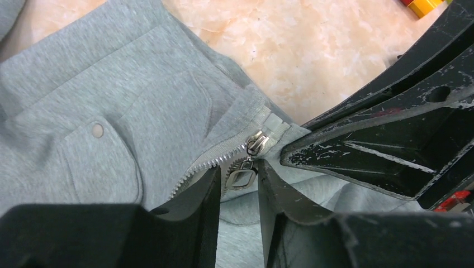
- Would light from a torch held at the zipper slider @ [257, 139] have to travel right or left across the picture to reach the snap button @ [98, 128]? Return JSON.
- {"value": "left"}
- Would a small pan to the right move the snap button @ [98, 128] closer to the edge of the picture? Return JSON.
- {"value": "yes"}
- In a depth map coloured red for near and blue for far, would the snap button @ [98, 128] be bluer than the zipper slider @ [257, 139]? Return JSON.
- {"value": "yes"}
